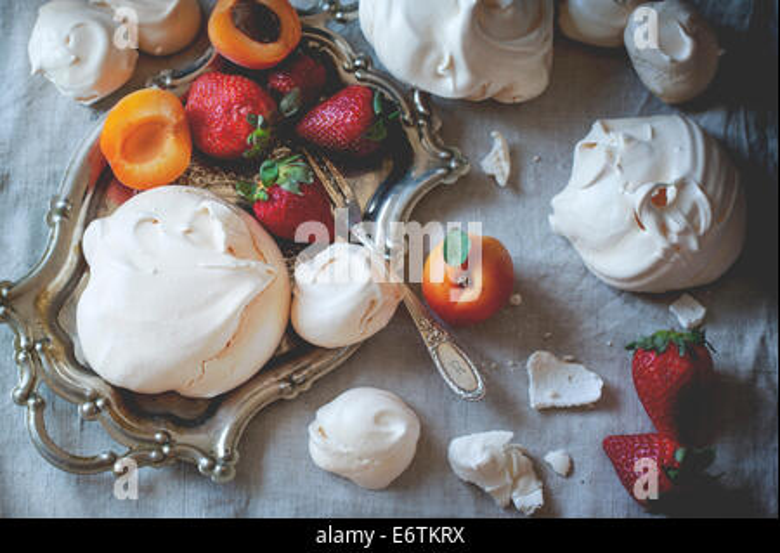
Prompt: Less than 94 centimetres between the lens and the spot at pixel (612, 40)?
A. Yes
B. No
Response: A

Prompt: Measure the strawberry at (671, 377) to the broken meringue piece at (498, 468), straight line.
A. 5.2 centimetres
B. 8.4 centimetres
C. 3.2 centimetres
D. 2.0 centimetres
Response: B

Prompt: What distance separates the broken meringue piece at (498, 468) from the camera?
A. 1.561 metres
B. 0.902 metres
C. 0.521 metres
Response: C

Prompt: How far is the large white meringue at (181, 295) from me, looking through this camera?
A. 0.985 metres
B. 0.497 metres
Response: B

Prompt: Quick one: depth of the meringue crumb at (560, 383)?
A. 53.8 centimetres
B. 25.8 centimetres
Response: A

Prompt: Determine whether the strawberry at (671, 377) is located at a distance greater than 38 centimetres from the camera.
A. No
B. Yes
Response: B

